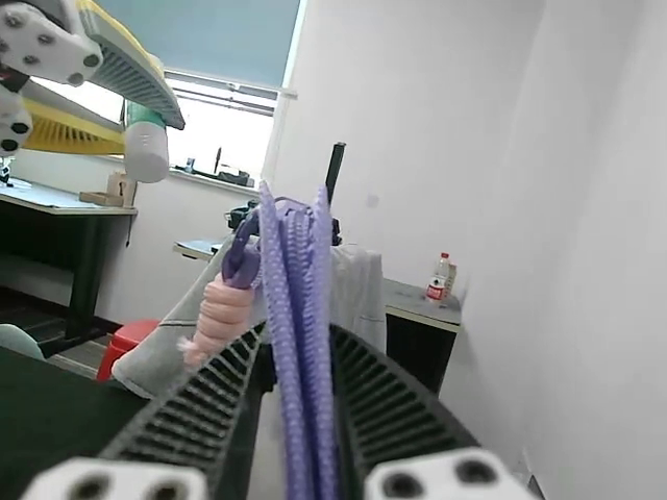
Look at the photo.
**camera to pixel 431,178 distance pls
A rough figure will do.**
About 1.8 metres from the camera.

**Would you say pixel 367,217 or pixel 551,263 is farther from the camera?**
Probably pixel 367,217.

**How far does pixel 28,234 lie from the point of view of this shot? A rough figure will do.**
About 2.4 metres.

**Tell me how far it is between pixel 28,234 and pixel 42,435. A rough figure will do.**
Roughly 2.3 metres in a straight line.

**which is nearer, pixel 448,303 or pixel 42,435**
pixel 42,435

